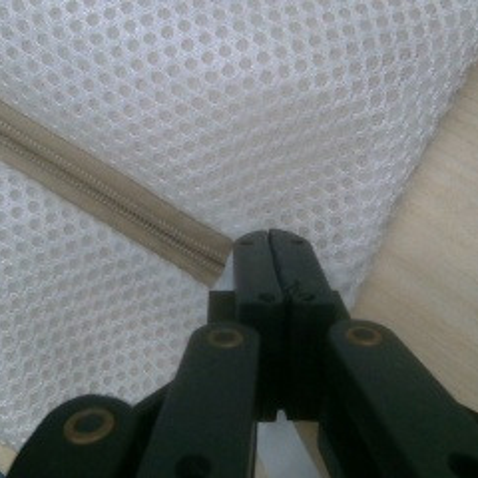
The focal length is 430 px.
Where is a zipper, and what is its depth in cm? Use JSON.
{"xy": [36, 150], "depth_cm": 12.4}
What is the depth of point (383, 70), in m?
0.11
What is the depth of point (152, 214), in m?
0.12
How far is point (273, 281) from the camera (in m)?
0.08
